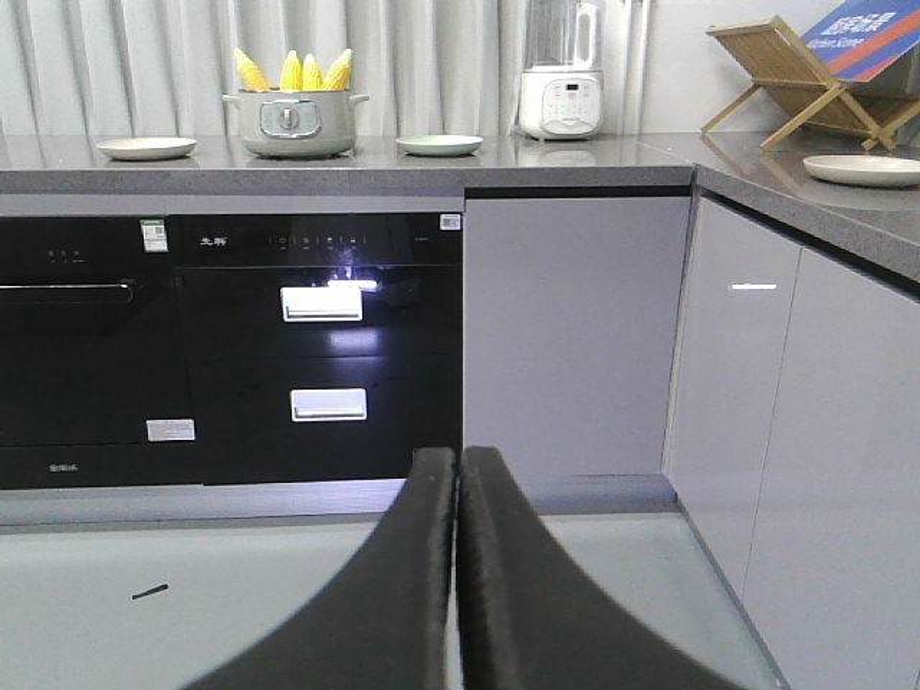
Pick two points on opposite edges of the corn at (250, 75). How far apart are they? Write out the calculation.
True size ≈ 9.7 cm
Edge pixels: (234, 51), (260, 89)
Apparent size = √((260 − 234)² + (89 − 51)²) = 46 px
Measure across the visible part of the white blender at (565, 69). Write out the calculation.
True size ≈ 18.8 cm
Edge pixels: (525, 69), (601, 69)
Apparent size = 601 − 525 = 76 px
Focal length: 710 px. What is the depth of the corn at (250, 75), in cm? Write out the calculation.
Depth = focal length × true size ÷ apparent size = 710 × 9.7 ÷ 46 = 149.7 cm
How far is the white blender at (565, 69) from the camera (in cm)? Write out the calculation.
Depth = focal length × true size ÷ apparent size = 710 × 18.8 ÷ 76 = 175.6 cm
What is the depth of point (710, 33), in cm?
171.0
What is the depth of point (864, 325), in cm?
88.8
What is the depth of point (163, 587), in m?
1.490
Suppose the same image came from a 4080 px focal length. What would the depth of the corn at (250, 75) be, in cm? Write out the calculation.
Depth = focal length × true size ÷ apparent size = 4080 × 9.7 ÷ 46 = 860.3 cm
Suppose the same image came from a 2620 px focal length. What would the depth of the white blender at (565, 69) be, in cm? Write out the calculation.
Depth = focal length × true size ÷ apparent size = 2620 × 18.8 ÷ 76 = 648.1 cm
